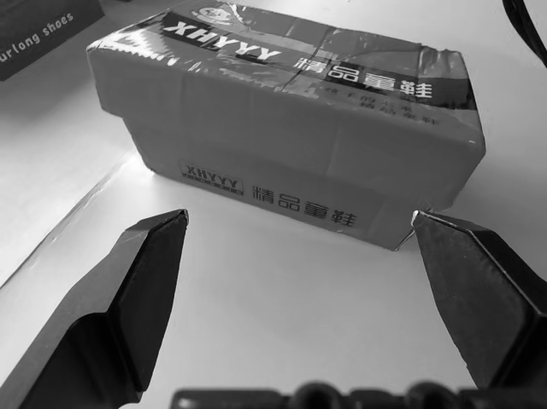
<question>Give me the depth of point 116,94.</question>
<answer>22.2 centimetres</answer>
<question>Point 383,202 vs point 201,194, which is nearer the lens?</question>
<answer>point 383,202</answer>
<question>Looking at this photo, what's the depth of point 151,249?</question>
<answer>7.5 centimetres</answer>
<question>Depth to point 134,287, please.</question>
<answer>6.6 centimetres</answer>
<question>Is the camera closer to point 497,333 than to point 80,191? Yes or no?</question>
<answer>yes</answer>
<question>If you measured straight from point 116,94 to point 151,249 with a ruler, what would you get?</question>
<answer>18.7 centimetres</answer>
